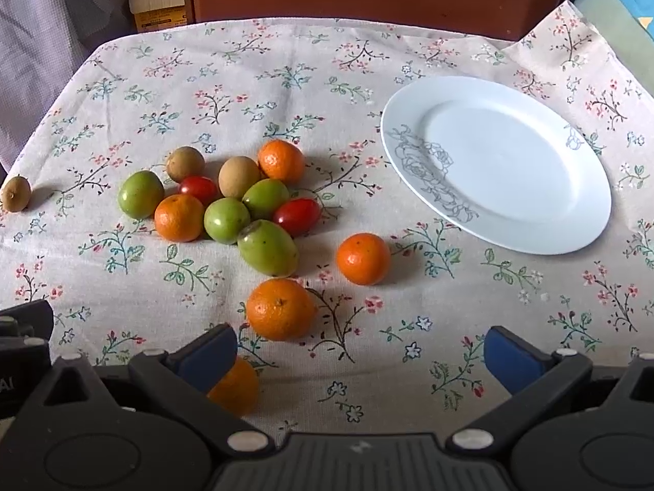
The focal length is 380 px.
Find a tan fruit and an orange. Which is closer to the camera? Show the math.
Tan fruit: pixel (240, 172), depth ≈ 23.8 cm
Orange: pixel (280, 309), depth ≈ 18.3 cm
Depths: 18.3 < 23.8
Closer to the camera: orange
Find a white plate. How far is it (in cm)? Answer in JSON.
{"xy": [494, 161], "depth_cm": 29.9}
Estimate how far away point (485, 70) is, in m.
0.385
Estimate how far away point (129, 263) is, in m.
0.213
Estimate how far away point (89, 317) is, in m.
0.188
